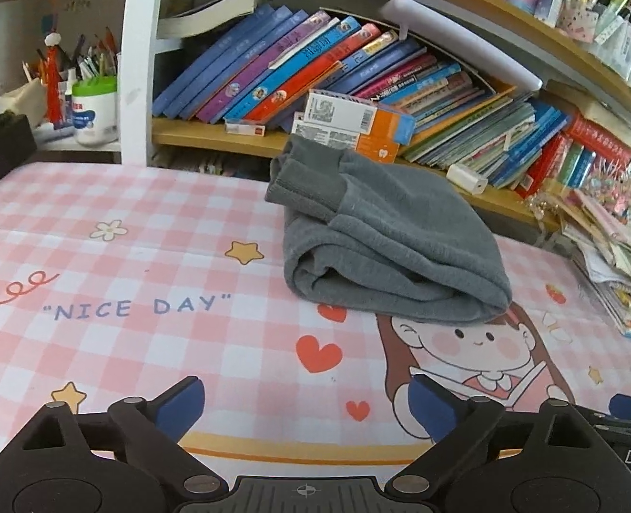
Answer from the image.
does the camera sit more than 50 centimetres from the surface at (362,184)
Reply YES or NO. NO
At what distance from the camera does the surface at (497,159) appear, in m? 0.527 metres
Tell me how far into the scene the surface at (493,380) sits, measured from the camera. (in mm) 259 millimetres
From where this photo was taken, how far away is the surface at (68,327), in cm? 21.1 centimetres
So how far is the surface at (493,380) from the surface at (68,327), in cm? 33.6 centimetres
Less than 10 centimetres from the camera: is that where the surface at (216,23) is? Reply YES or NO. NO
